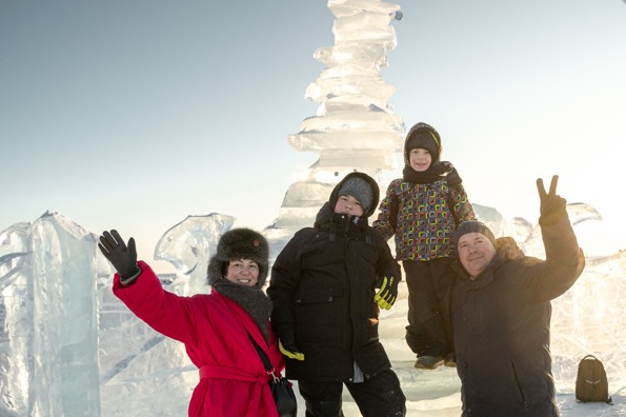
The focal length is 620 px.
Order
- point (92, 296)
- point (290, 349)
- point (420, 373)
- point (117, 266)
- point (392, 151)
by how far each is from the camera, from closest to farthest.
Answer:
point (117, 266) → point (290, 349) → point (420, 373) → point (392, 151) → point (92, 296)

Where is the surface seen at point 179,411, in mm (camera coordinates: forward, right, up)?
(8502, -1826, -2776)

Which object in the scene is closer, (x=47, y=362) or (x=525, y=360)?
(x=525, y=360)

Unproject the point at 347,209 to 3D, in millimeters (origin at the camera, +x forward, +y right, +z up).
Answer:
(3761, 214, -3)

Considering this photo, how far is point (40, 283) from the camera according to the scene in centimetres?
776

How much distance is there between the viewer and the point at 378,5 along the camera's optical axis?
6.58 m

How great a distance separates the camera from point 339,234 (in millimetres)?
3693

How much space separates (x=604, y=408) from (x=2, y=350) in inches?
324

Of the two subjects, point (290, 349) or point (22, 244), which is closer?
point (290, 349)

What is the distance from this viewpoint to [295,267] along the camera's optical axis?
366cm

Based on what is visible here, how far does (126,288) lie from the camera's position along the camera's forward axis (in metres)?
2.87

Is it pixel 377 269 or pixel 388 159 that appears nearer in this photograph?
pixel 377 269

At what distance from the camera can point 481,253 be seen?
333 cm

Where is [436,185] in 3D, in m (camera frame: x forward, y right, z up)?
(3.91, 0.79, 0.15)

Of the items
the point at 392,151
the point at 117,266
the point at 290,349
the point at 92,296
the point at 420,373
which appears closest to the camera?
the point at 117,266

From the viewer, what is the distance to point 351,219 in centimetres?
374

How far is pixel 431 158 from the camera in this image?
3.99m

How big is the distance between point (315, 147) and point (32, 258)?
164 inches

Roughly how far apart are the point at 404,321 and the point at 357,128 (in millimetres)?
2133

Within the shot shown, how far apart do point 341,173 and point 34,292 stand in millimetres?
4358

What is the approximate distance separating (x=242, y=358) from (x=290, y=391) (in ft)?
1.08

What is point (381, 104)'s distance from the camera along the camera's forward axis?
21.4ft

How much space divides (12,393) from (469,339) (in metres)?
7.14
